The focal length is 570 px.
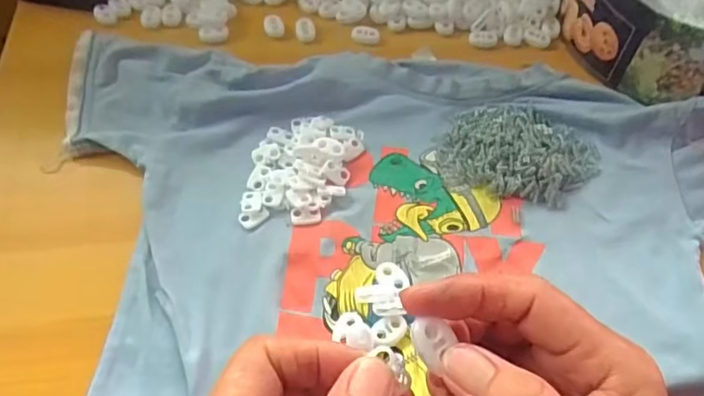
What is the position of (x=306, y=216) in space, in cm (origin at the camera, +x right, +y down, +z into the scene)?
(-2.8, 1.1, 35.8)

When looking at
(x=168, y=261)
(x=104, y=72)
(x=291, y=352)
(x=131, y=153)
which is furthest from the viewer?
(x=104, y=72)

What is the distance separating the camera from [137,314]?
314 mm

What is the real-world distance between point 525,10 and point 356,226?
0.821 ft

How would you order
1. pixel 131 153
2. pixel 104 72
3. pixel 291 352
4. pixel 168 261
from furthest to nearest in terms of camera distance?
pixel 104 72
pixel 131 153
pixel 168 261
pixel 291 352

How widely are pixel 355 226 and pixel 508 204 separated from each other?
0.101m

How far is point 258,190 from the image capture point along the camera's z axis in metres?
0.365

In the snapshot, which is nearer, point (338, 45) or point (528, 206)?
point (528, 206)

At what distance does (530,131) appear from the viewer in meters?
0.389

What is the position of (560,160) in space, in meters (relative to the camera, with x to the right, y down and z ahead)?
(0.139, -0.025, 0.383)

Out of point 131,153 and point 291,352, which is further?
point 131,153

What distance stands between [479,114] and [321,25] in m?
0.150

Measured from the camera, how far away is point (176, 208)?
35.4 cm

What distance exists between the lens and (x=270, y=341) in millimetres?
204

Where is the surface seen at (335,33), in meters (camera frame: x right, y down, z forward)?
(-0.013, -0.131, 0.457)

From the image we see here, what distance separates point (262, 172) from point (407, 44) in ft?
0.559

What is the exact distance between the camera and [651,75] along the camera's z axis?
41.0cm

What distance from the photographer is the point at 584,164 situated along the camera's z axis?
0.391 m

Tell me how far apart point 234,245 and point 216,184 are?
0.151 ft

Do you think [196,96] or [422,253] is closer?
[422,253]

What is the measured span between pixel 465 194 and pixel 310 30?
184mm

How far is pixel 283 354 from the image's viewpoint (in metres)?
0.201

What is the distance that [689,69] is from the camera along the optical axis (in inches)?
15.54
